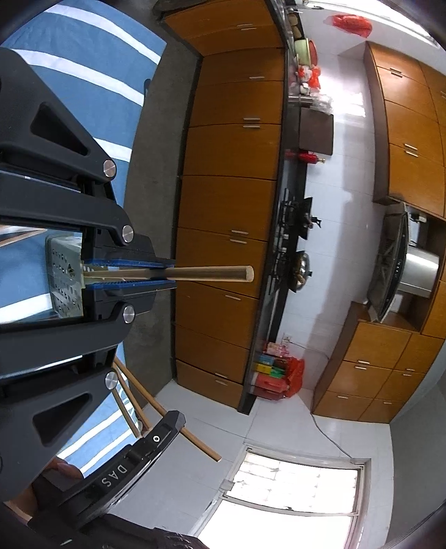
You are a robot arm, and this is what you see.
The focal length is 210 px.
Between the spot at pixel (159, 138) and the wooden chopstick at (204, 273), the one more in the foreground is the wooden chopstick at (204, 273).
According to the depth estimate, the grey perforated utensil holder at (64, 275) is 22 centimeters from the camera.
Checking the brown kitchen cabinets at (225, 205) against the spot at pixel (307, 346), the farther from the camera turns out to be the spot at pixel (307, 346).
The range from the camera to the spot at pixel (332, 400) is 151 centimeters.
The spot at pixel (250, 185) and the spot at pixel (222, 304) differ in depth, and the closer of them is the spot at pixel (250, 185).
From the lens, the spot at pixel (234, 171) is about 121 centimeters away.
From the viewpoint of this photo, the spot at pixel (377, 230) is 139 centimeters away.
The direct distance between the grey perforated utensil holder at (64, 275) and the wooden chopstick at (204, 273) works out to 23 centimeters.
